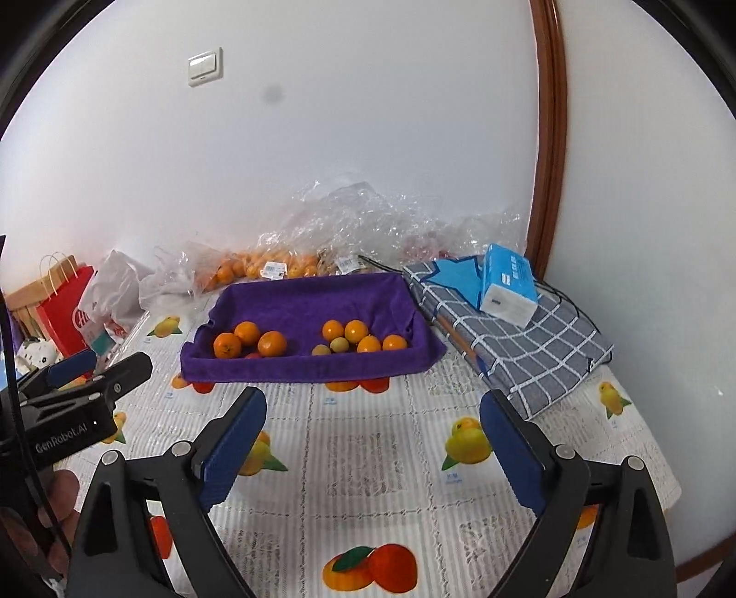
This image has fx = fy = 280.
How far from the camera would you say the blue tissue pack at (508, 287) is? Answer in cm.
Somewhere near 39.3 cm.
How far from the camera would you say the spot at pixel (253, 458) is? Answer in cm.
Somewhere near 25.9 cm.
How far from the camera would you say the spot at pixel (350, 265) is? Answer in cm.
Somewhere near 55.0 cm.
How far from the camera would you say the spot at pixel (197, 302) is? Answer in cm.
Somewhere near 51.2 cm.
